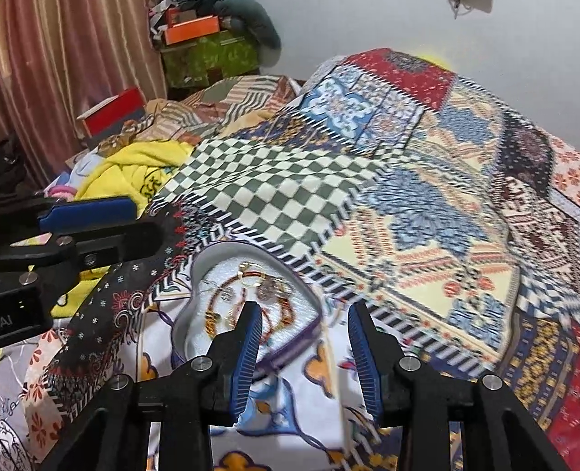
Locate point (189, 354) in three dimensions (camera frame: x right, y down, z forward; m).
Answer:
(-0.065, 0.075, 0.160)

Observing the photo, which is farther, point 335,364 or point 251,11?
point 251,11

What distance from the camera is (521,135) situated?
417 millimetres

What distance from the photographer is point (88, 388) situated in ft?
0.554

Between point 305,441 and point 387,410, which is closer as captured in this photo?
point 387,410

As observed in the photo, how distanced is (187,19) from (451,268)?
1574mm

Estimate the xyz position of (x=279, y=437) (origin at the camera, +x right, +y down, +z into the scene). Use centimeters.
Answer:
(-0.8, 12.8, 14.5)

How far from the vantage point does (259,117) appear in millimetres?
576

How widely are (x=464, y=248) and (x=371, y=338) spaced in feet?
0.543

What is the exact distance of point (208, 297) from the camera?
0.190 metres

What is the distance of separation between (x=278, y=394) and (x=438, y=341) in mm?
116

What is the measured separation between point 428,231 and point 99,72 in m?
1.830

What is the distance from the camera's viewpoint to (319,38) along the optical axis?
123.1cm

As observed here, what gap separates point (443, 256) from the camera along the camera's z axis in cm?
20.1

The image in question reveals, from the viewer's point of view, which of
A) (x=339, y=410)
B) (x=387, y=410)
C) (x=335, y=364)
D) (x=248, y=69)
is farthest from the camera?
(x=248, y=69)

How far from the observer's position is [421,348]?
0.561ft

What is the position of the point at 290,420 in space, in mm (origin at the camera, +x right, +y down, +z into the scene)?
(-1, 119, 153)

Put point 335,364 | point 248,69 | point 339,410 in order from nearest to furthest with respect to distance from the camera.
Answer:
point 339,410, point 335,364, point 248,69

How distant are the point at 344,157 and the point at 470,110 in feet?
1.402

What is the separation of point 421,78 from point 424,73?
0.027m

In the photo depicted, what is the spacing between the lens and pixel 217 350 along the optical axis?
0.085 meters

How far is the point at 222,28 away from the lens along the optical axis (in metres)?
1.157
